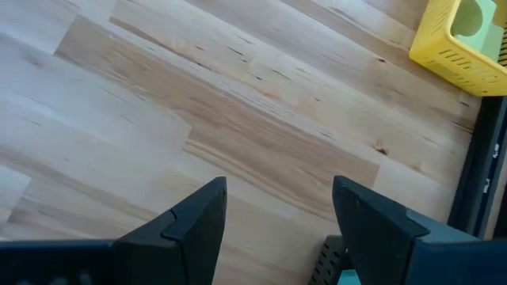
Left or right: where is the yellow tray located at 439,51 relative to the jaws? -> Right
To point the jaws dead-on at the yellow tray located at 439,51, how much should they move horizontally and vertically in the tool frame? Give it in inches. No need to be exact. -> 6 inches right, 2 inches up
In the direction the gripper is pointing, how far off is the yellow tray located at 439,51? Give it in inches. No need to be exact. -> 6 inches
